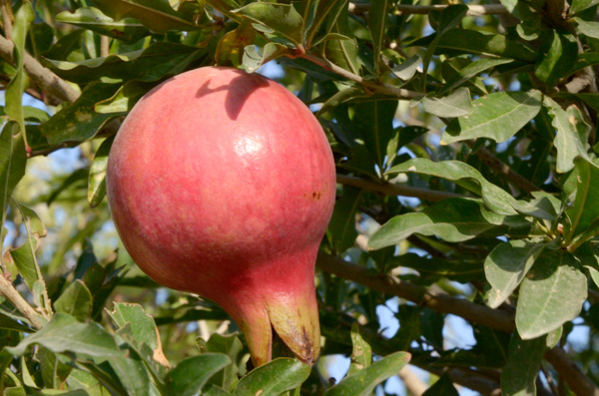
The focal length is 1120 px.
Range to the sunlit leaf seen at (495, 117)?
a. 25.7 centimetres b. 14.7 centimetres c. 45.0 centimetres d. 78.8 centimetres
c. 45.0 centimetres
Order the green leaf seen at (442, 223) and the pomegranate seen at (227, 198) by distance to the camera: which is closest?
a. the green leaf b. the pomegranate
b. the pomegranate
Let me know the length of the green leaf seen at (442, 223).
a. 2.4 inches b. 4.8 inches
a. 2.4 inches
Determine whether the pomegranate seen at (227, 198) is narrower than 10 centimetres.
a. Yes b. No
a. Yes
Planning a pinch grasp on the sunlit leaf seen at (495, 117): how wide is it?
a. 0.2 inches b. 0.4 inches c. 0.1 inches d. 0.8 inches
d. 0.8 inches
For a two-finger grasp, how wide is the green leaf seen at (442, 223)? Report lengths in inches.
0.6 inches.
